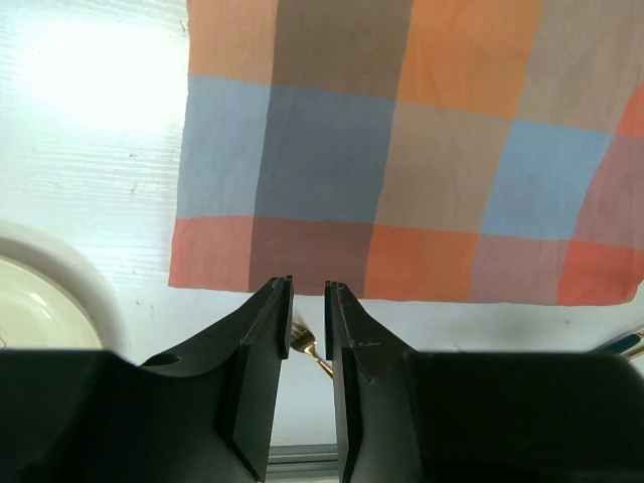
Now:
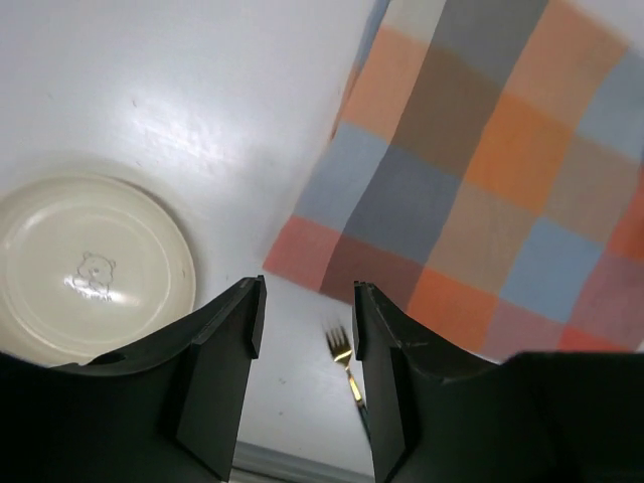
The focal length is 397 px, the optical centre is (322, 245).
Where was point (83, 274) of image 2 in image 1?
out of view
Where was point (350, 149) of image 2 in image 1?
[219, 110]
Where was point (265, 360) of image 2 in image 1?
hidden
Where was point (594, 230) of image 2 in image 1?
[595, 114]
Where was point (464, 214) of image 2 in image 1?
[408, 146]
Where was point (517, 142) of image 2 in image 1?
[462, 21]
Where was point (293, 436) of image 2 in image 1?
[278, 431]
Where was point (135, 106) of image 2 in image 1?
out of view
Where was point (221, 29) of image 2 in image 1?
out of view
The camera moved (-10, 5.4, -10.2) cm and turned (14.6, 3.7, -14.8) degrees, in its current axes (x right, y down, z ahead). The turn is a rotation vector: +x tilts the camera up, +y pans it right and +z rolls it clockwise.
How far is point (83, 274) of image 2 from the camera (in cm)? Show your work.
Same point in image 1: out of view, so can't triangulate
Depth ≈ 38.1 cm
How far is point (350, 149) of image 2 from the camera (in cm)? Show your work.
Same point in image 1: (219, 110)
Lens distortion: small
With the camera's turn undone = (219, 110) rotated by (-14.6, -3.7, 14.8) degrees = (222, 190)
Disparity in x = 222 - 350 = -128 px
Pixels from centre = 222 - 322 = -100 px
Depth = (focal length × move right - pixels from centre × move ahead) / disparity = (397 × (-10) - (-100) × (-10.2)) / (-128) = (-3970 - 1020) / (-128) = -4990 / (-128) = 39.0 cm
